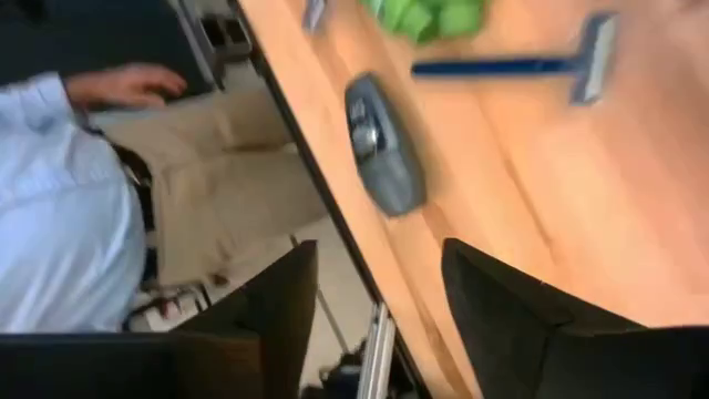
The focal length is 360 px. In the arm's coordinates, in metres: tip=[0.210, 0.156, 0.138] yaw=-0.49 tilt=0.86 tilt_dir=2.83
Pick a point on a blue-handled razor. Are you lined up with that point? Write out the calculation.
Blue-handled razor: at (521, 67)
Spot straight below the gripper: (575, 149)
Gap right in the image ≈ -0.036 m
Gap up in the image ≈ 0.040 m
Image right, in the arm's axes = (cos(yaw), sin(yaw)) = (cos(-0.49), sin(-0.49)) = (0.882, -0.471)
Image up, in the arm's axes = (-sin(yaw), cos(yaw)) = (0.471, 0.882)
Move = gap right * image right + gap up * image up = -0.036 * (0.882, -0.471) + 0.040 * (0.471, 0.882) = (-0.013, 0.052) m
New position = tip + move = (0.210, 0.156) + (-0.013, 0.052) = (0.197, 0.208) m
Distance to move = sqrt((-0.013)^2 + 0.052^2) = 0.054 m
Lined up (within 0.02 m)? 0.054 >= 0.02, so no
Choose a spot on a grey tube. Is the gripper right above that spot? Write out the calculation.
Grey tube: at (382, 156)
Spot straight below the gripper: (575, 149)
Gap right in the image ≈ -0.106 m
Gap up in the image ≈ -0.026 m
Image right, in the arm's axes = (cos(yaw), sin(yaw)) = (cos(-0.49), sin(-0.49)) = (0.882, -0.471)
Image up, in the arm's axes = (-sin(yaw), cos(yaw)) = (0.471, 0.882)
Move = gap right * image right + gap up * image up = -0.106 * (0.882, -0.471) + (-0.026) * (0.471, 0.882) = (-0.106, 0.027) m
New position = tip + move = (0.210, 0.156) + (-0.106, 0.027) = (0.104, 0.183) m
Distance to move = sqrt((-0.106)^2 + 0.027^2) = 0.109 m
Lined up (within 0.02 m)? 0.109 >= 0.02, so no
